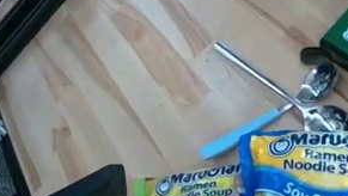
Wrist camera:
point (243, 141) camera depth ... 33.2 centimeters
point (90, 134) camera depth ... 51.5 centimeters
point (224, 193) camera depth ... 33.3 centimeters
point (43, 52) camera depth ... 63.8 centimeters
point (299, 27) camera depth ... 39.1 centimeters
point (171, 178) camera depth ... 38.2 centimeters
